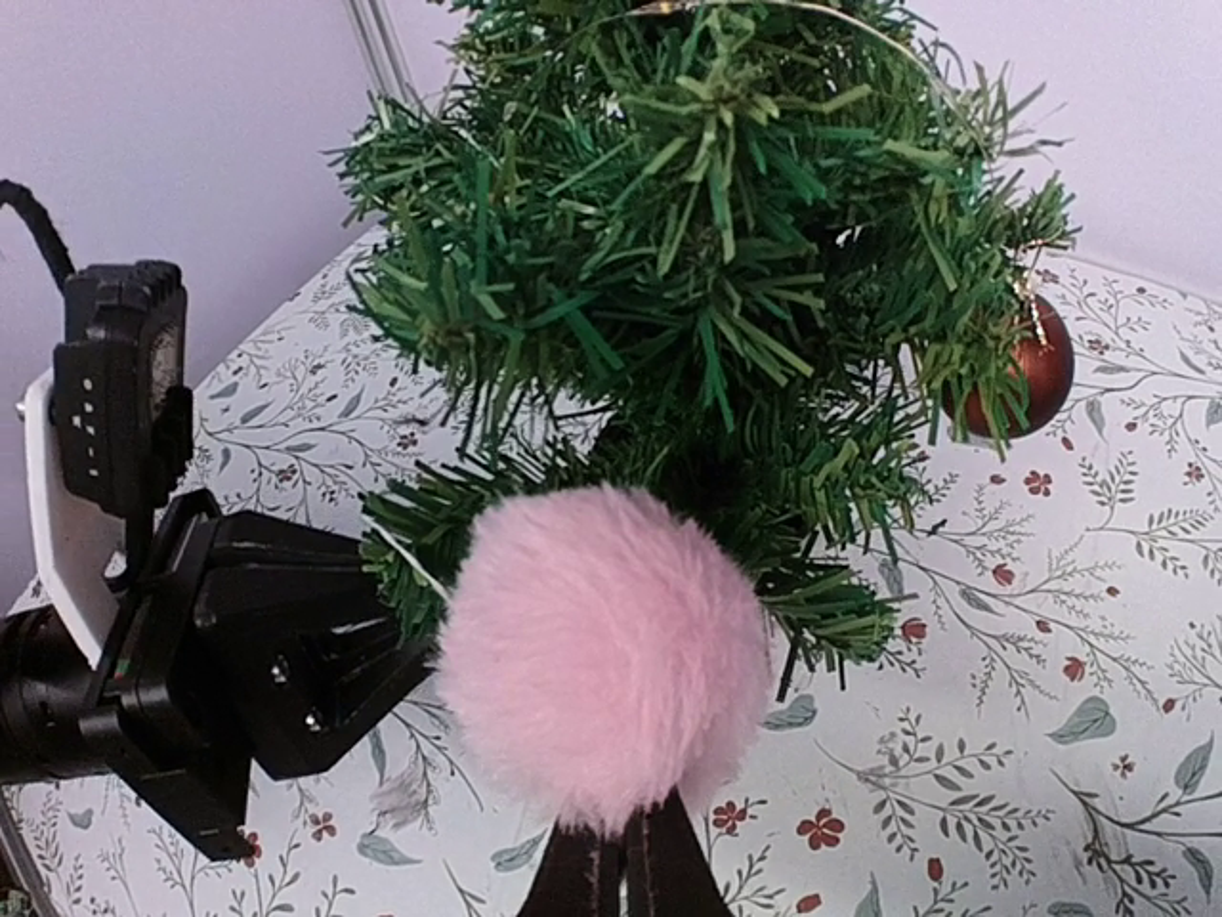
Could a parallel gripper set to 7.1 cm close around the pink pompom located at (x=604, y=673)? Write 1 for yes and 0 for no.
1
